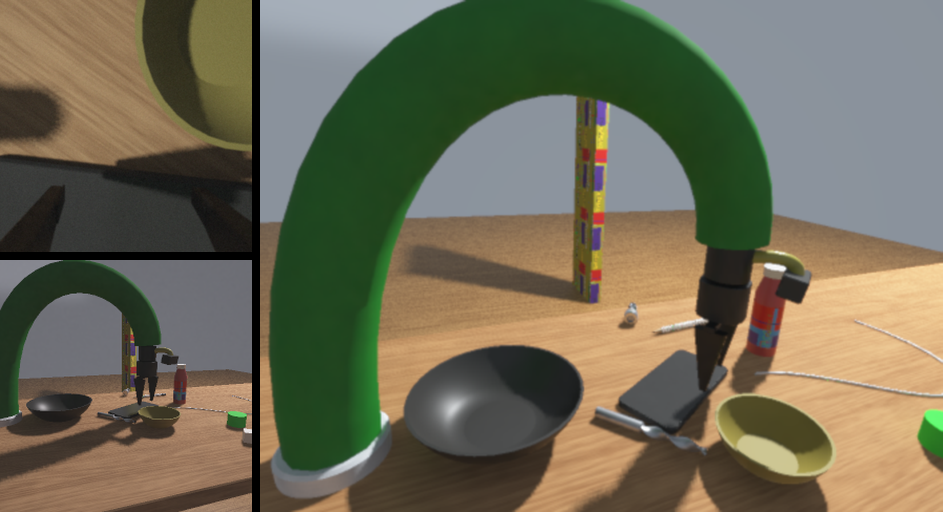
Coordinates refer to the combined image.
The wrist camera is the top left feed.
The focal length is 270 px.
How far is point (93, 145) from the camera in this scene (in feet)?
0.511

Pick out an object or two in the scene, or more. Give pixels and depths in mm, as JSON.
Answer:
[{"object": "phone", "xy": [113, 224], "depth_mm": 160}]

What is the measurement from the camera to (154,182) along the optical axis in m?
0.155

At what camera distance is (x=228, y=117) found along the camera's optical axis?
13.8 cm

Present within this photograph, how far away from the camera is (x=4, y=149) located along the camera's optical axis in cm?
15.2

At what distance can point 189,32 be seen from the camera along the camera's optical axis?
140 mm

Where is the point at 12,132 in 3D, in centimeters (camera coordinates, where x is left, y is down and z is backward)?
(6.3, 0.4, -15.0)

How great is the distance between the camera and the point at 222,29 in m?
0.141

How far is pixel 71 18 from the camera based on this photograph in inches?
5.39

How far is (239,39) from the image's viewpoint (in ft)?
0.468

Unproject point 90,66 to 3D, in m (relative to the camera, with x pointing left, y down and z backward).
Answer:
(0.019, -0.032, -0.144)
